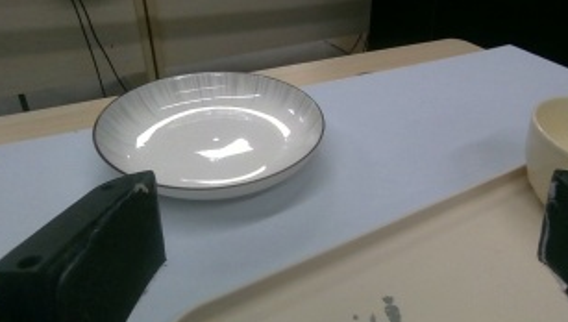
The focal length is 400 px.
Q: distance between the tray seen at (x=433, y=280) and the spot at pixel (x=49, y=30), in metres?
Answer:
Approximately 1.384m.
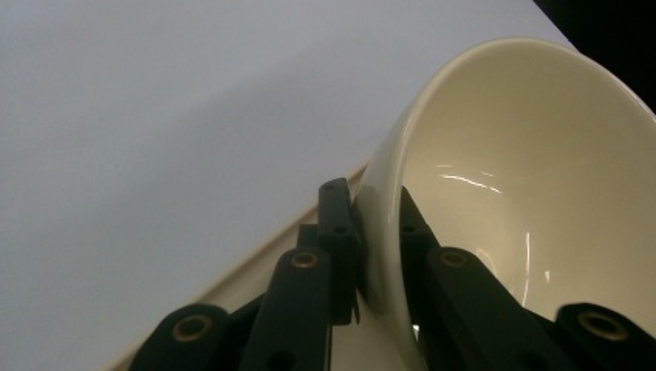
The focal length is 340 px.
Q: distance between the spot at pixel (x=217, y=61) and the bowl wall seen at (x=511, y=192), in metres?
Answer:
Approximately 0.144m.
